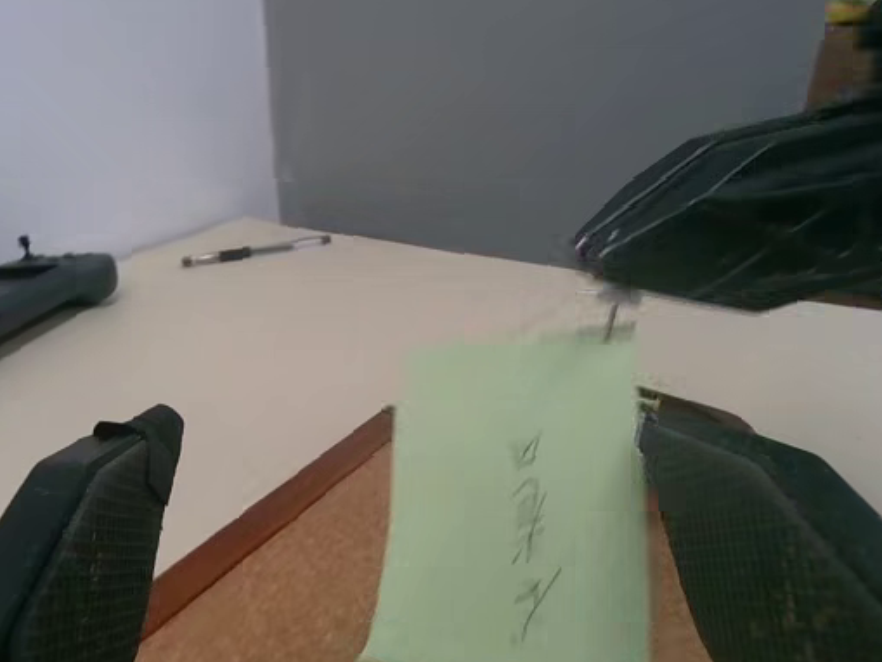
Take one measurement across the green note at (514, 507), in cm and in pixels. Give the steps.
True size ~ 4.9 cm
Edges: (392, 489), (645, 528)
Apparent size = sqrt((645 - 392)**2 + (528 - 489)**2) = 256 px
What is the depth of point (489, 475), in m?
0.128
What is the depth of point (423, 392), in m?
0.145
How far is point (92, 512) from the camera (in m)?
0.072
